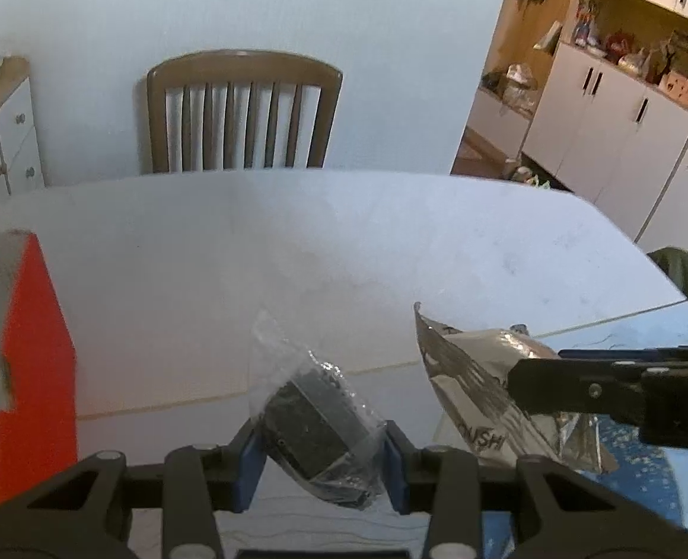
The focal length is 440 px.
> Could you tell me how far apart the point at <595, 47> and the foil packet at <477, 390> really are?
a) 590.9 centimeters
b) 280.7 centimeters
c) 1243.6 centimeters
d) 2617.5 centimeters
b)
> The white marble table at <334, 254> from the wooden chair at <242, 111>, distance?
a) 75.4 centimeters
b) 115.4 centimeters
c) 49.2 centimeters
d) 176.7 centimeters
a)
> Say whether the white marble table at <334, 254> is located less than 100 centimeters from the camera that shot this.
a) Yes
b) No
a)
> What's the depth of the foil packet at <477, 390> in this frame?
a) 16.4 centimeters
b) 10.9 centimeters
a)
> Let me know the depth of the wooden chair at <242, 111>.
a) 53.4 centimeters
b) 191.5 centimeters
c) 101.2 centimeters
c)
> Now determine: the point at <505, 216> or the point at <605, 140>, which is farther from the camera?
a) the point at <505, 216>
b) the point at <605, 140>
b)
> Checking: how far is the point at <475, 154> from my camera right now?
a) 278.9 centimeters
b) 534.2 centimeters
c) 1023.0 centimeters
a)
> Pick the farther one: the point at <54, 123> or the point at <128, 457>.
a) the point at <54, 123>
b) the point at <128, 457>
a)
